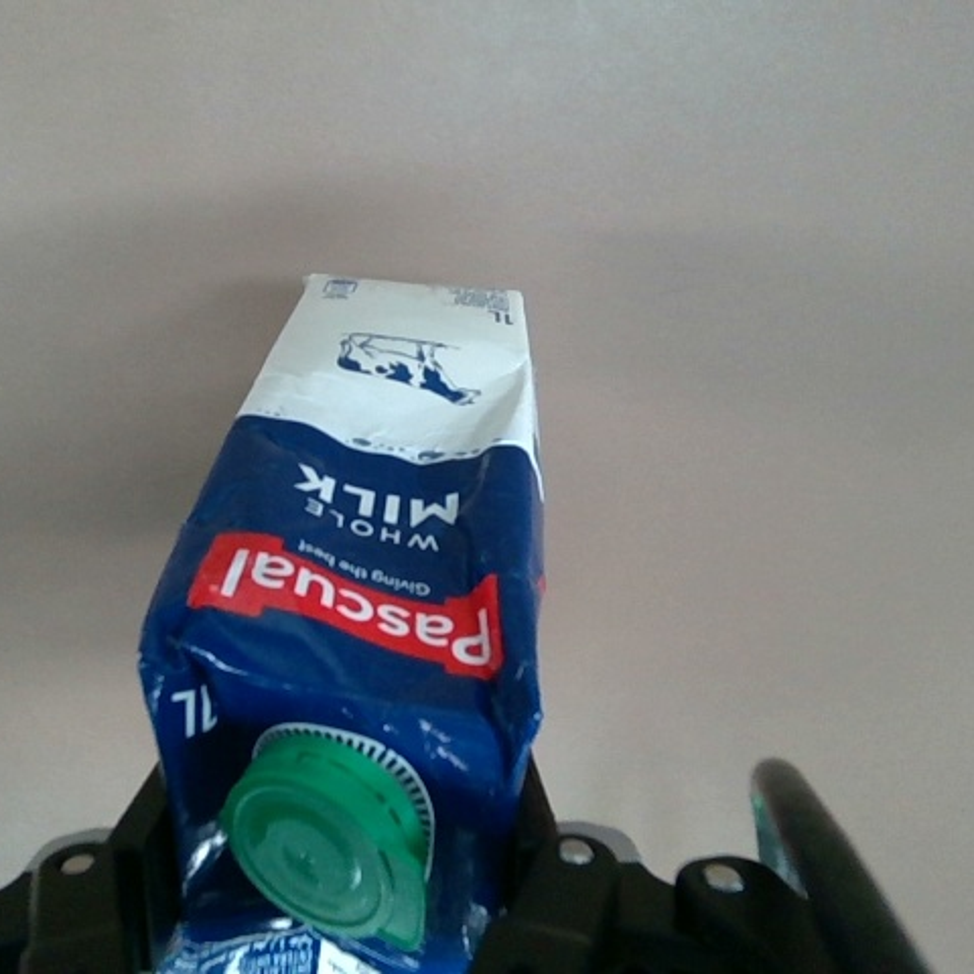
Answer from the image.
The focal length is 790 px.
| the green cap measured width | 31 mm |
